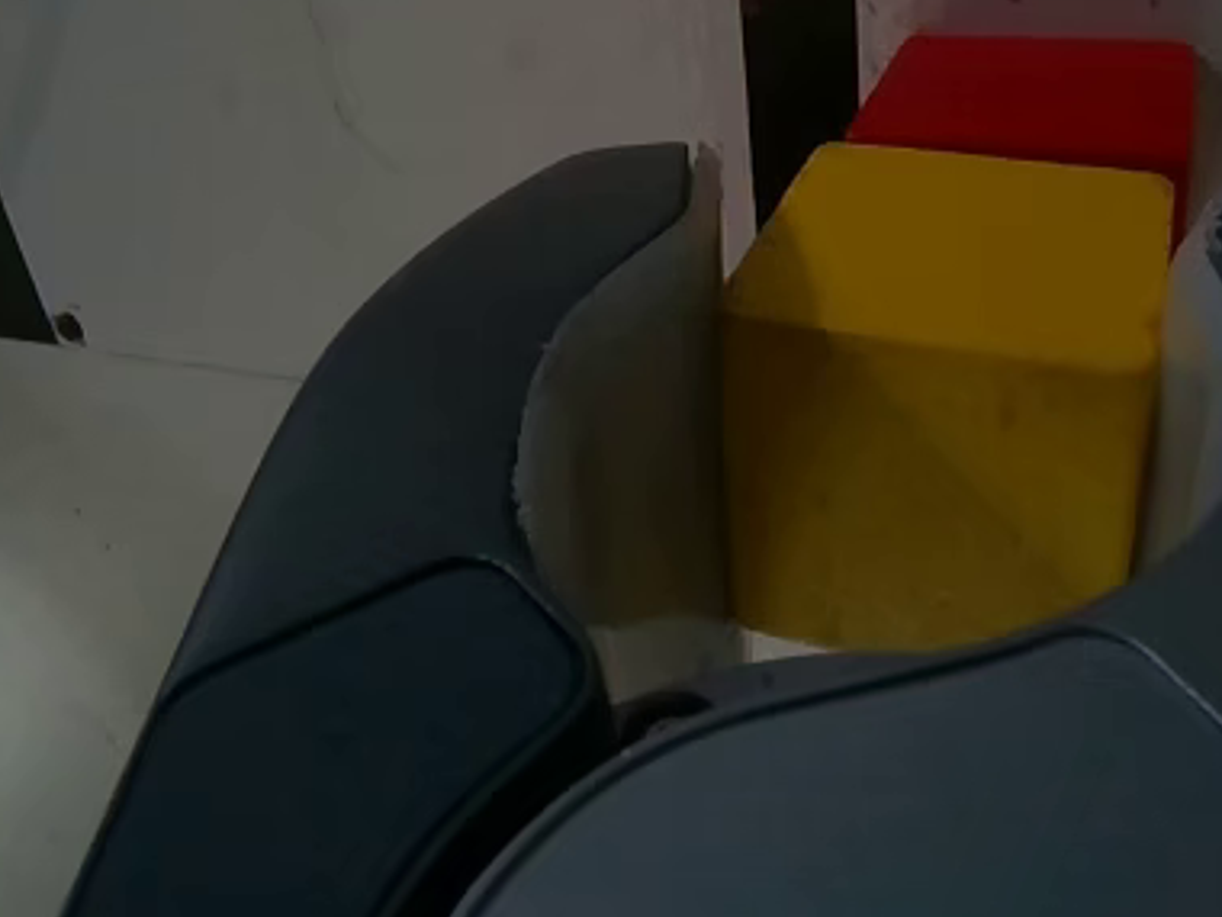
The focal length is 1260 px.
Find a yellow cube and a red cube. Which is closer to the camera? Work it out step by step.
Yellow cube: pixel (950, 390), depth: about 10.4 cm
Red cube: pixel (1033, 101), depth: about 15.8 cm
Comparison: 10.4 < 15.8
Closer to the camera: yellow cube
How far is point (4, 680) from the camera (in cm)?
36.6
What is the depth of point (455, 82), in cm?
21.6
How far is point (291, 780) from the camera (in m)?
0.063
